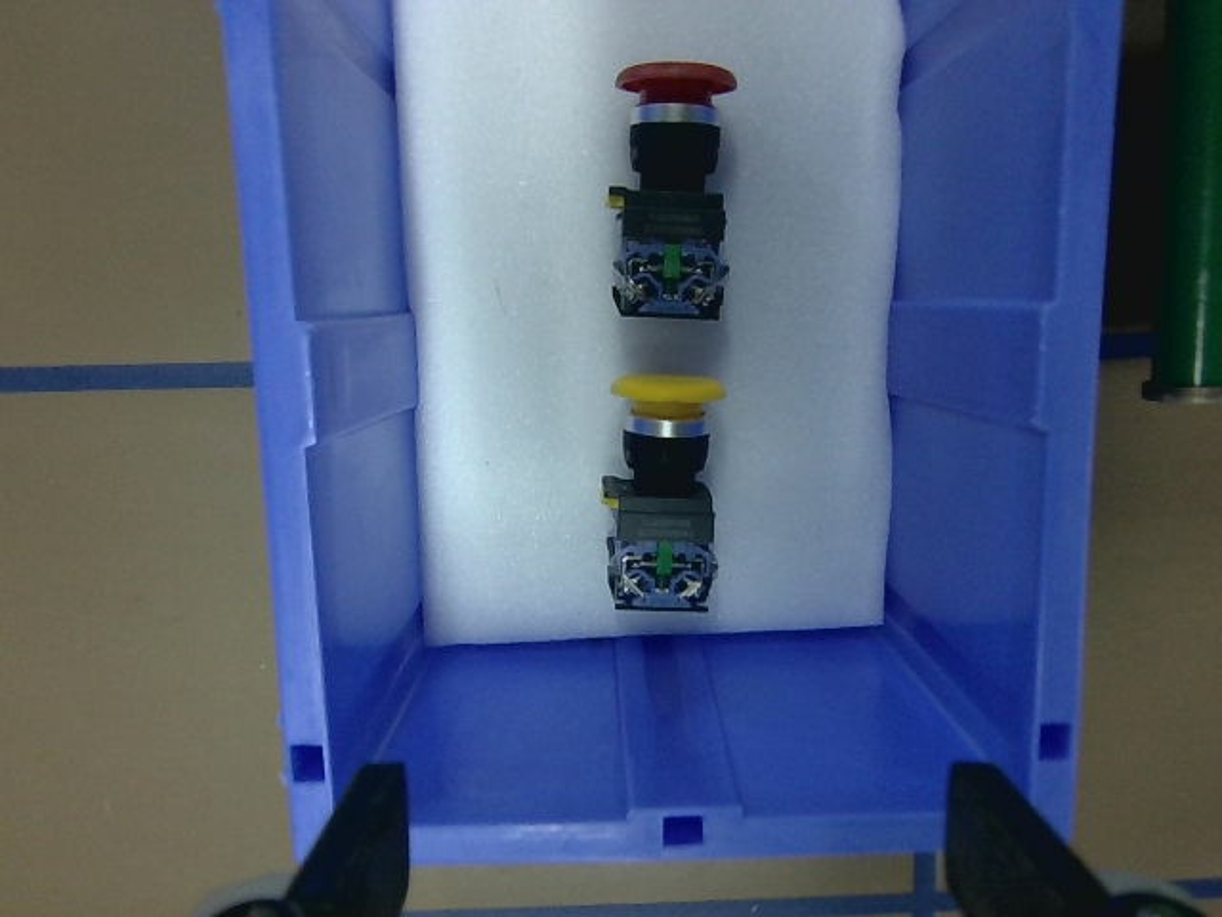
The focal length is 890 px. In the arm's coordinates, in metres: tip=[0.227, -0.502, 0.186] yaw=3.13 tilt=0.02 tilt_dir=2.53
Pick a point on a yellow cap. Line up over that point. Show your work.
Yellow cap: at (659, 396)
Going straight down, the gripper lands at: (649, 581)
Gap right in the image ≈ 0.004 m
Gap up in the image ≈ 0.062 m
Image right, in the arm's axes = (cos(yaw), sin(yaw)) = (cos(3.13), sin(3.13)) = (-1.000, 0.012)
Image up, in the arm's axes = (-sin(yaw), cos(yaw)) = (-0.012, -1.000)
Move = gap right × image right + gap up × image up = 0.004 × (-1.000, 0.012) + 0.062 × (-0.012, -1.000) = (-0.005, -0.062) m
Goal = tip + move = (0.227, -0.502) + (-0.005, -0.062) = (0.222, -0.564) m
Length of the move = √((-0.005)² + (-0.062)²) = 0.062 m
Already lined up (within 0.02 m)? 0.062 ≥ 0.02, so no
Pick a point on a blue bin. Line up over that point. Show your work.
Blue bin: at (760, 744)
Going straight down, the gripper lands at: (649, 581)
Gap right in the image ≈ 0.031 m
Gap up in the image ≈ -0.041 m
Image right, in the arm's axes = (cos(yaw), sin(yaw)) = (cos(3.13), sin(3.13)) = (-1.000, 0.012)
Image up, in the arm's axes = (-sin(yaw), cos(yaw)) = (-0.012, -1.000)
Move = gap right × image right + gap up × image up = 0.031 × (-1.000, 0.012) + (-0.041) × (-0.012, -1.000) = (-0.031, 0.041) m
Goal = tip + move = (0.227, -0.502) + (-0.031, 0.041) = (0.196, -0.461) m
Length of the move = √((-0.031)² + 0.041²) = 0.051 m
Already lined up (within 0.02 m)? 0.051 ≥ 0.02, so no
